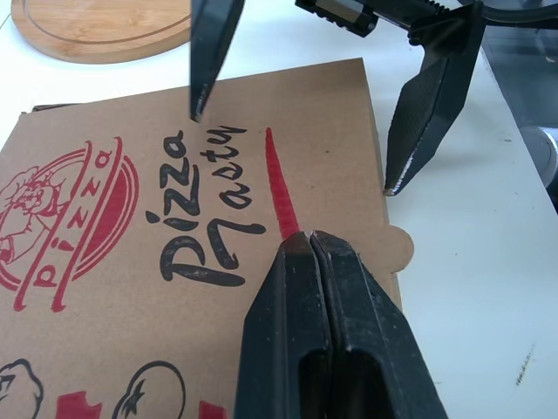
Compared with the spot at pixel column 173, row 163, is the spot at pixel column 15, row 49 farther from the camera? (Y/N)

Y

How far does the camera sit from the spot at pixel column 326, row 130?

0.131 m

Need the farther of the spot at pixel column 125, row 373 and the spot at pixel column 71, row 186 from the camera.

the spot at pixel column 71, row 186

Say which is more distant from the camera: the spot at pixel column 214, row 353 or the spot at pixel column 149, row 102.

the spot at pixel column 149, row 102

